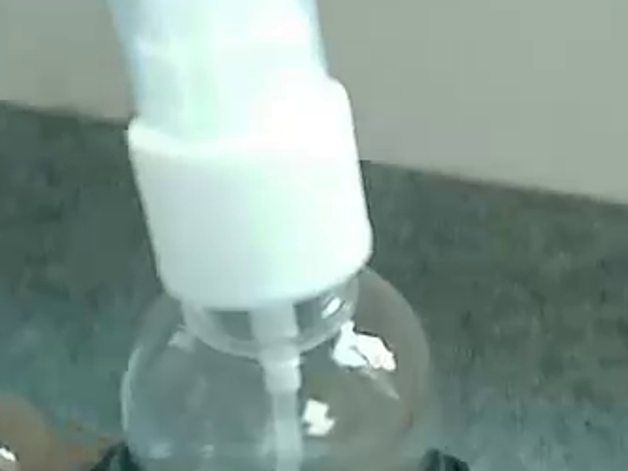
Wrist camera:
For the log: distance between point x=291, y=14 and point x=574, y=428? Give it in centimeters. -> Approximately 23 cm.
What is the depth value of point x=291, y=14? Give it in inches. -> Approximately 3 in.
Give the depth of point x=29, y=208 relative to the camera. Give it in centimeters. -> Approximately 33 cm.
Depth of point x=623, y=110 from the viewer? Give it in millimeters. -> Approximately 315 mm.
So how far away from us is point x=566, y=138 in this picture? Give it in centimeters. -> Approximately 33 cm.
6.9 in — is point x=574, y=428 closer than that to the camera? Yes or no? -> No.
